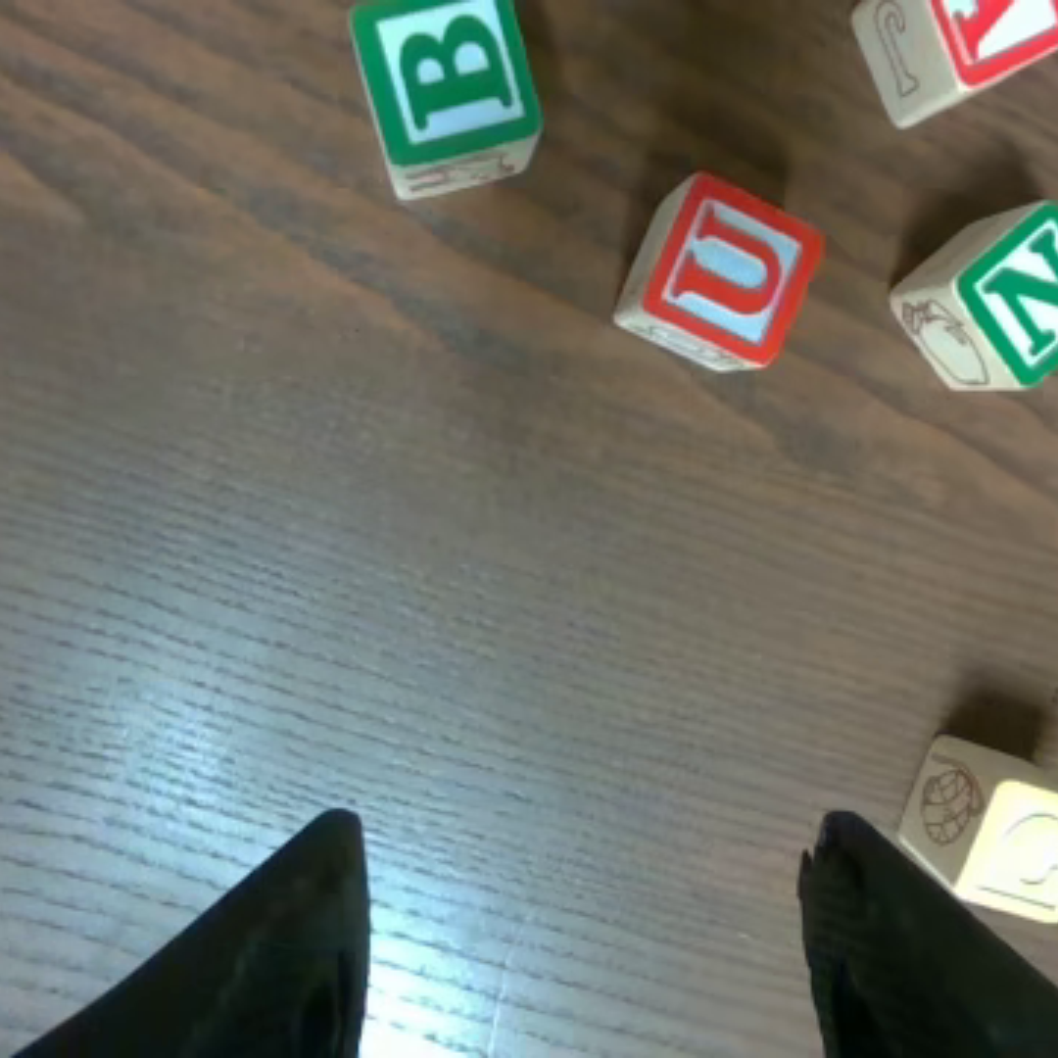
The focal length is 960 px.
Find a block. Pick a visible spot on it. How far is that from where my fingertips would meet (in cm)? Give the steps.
Where the fingertips would meet: pixel (570, 868), depth ≈ 9.5 cm
Block: pixel (439, 48), depth ≈ 17.7 cm
Ahead = object depth − fingertip depth = 17.7 − 9.5 = 8.2 cm
Right of the fingertips ≈ -2.5 cm
Down from the fingertips ≈ -12.3 cm
Distance = √(ahead² + right² + down²) = √(8.2² + (-2.5)² + (-12.3)²) = 15.0 cm
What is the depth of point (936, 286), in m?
0.21
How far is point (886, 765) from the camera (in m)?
0.24
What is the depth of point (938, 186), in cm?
22.6
